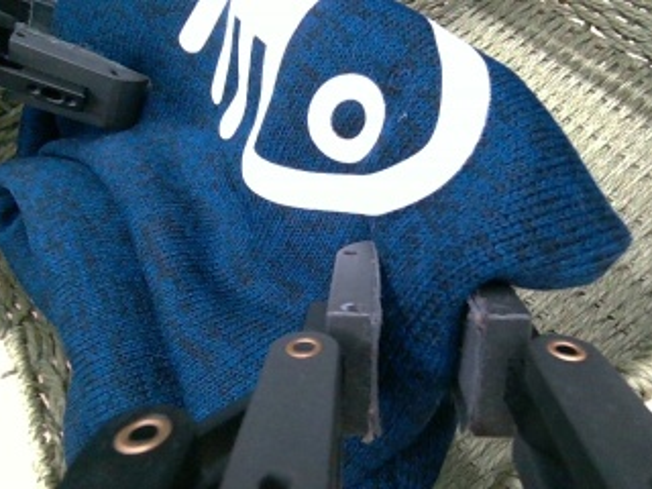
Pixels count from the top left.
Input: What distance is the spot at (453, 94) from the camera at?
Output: Approximately 8.9 cm.
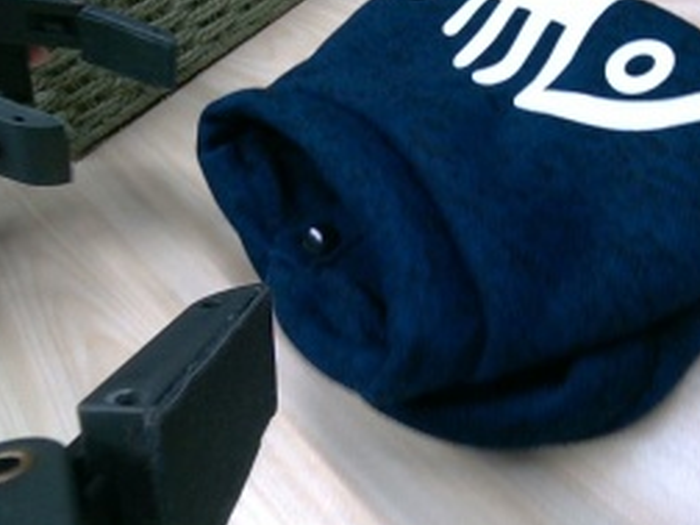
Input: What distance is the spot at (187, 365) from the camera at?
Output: Approximately 7.4 cm.
